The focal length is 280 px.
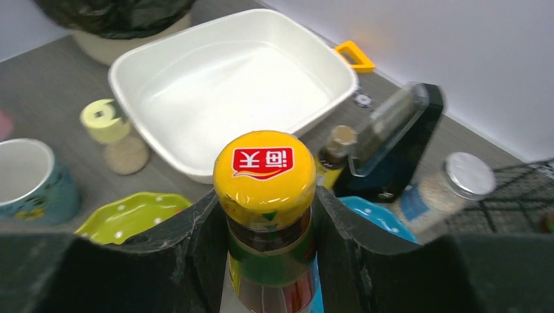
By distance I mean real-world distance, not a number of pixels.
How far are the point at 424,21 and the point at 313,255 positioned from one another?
0.581 metres

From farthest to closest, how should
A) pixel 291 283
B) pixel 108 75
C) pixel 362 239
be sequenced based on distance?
1. pixel 108 75
2. pixel 291 283
3. pixel 362 239

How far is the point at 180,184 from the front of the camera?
0.425m

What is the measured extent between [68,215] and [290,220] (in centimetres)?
38.9

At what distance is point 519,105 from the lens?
52.7 centimetres

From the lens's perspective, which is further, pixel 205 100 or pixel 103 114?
pixel 205 100

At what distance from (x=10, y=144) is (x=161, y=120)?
20.1 cm

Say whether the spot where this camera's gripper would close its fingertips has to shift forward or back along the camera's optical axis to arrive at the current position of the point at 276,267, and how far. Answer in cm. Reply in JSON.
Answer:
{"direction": "back", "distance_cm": 4.0}

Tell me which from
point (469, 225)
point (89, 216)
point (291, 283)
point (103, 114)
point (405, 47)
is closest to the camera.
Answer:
point (291, 283)

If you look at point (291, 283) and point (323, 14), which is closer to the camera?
point (291, 283)

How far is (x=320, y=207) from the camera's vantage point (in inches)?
4.58

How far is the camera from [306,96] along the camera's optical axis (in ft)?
1.825

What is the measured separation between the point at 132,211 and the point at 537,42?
679mm

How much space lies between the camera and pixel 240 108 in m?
0.517

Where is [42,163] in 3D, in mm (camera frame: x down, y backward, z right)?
(8, -333, -281)

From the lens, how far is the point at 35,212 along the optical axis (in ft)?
1.005

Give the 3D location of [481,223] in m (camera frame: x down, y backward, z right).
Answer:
(0.110, -0.460, 0.334)

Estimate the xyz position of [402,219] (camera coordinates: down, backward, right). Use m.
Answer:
(0.091, -0.412, 0.182)

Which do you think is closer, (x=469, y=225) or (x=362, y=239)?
(x=362, y=239)

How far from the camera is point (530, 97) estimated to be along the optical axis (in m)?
0.508

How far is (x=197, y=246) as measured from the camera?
0.083 m

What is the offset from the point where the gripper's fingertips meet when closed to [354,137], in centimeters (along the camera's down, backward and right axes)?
(-3.9, -17.5, 9.0)

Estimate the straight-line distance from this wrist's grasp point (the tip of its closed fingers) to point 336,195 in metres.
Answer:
0.317

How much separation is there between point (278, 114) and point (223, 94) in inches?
4.39

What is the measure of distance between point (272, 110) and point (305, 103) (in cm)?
6.8

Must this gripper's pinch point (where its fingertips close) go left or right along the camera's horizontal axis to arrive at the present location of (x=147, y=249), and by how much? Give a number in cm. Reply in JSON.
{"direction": "left", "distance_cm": 2.5}

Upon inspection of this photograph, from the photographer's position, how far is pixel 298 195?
8.7 centimetres
